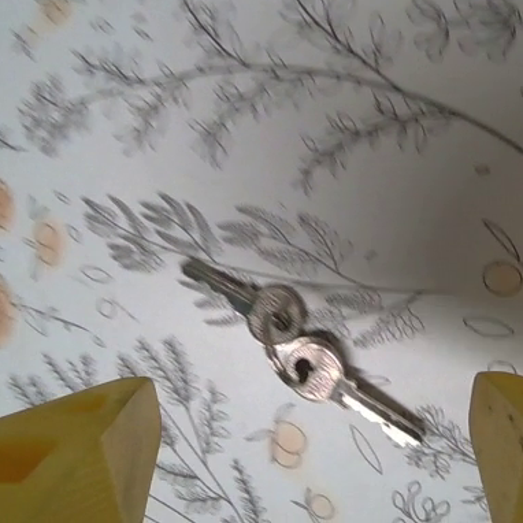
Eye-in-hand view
<question>depth from camera for the silver key at pixel <311, 360>
(Unit: centimeters)</question>
<answer>14.3 centimeters</answer>
<question>Is the silver key at pixel <311, 360> on the gripper's line, within 4 centimeters? (Y/N)</question>
<answer>Y</answer>
